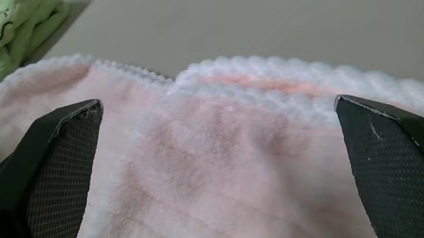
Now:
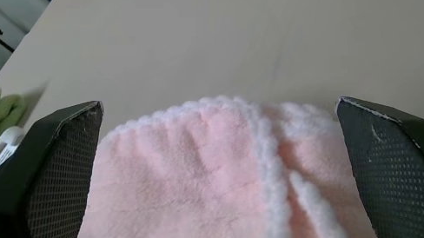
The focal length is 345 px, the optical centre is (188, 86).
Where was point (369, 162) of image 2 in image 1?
on the gripper
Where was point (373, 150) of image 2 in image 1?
on the gripper
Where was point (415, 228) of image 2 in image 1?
on the gripper
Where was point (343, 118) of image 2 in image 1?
on the gripper
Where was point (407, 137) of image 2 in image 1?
on the gripper
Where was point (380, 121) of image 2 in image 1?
on the gripper
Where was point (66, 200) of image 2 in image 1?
on the gripper
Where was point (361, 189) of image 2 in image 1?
on the gripper
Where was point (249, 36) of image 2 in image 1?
out of view
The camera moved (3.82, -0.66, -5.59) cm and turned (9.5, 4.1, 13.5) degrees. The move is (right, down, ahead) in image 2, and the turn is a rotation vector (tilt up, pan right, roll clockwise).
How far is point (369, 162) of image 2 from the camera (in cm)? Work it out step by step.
In image 1: it moves with the camera, so can't triangulate
Depth by eye ≈ 8.4 cm
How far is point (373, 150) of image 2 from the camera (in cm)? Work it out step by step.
In image 1: it moves with the camera, so can't triangulate
Depth by eye ≈ 8.2 cm
